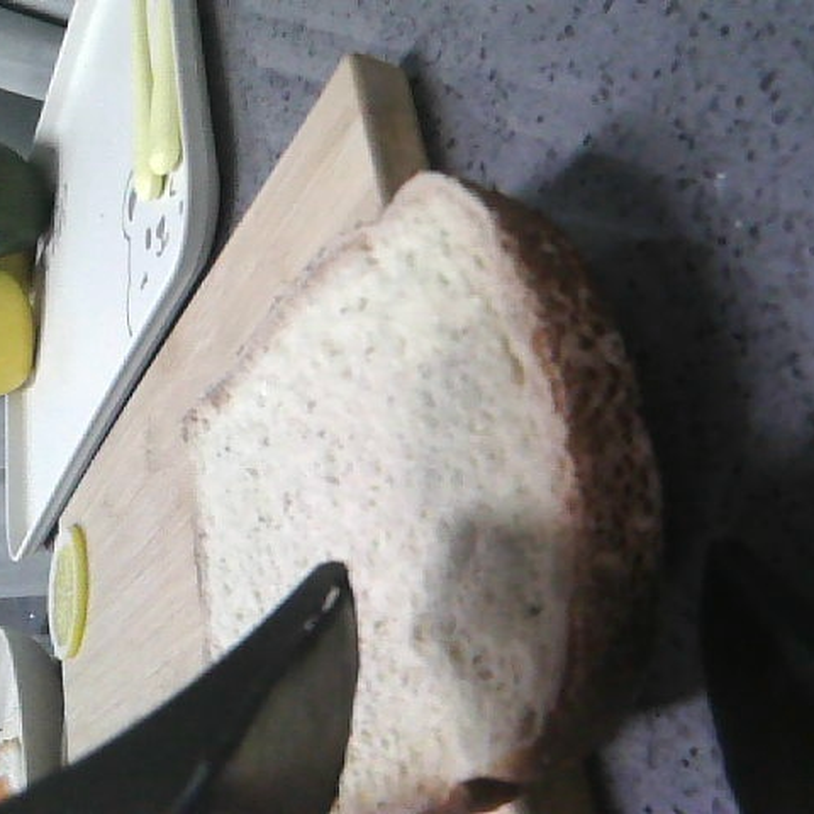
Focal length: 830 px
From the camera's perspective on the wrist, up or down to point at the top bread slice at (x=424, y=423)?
Up.

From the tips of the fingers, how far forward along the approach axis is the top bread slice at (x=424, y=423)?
2.8 centimetres.

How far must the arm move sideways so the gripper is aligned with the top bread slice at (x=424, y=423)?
Left: 1.9 centimetres.

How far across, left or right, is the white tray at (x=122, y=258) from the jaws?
Left: 19.9 centimetres.

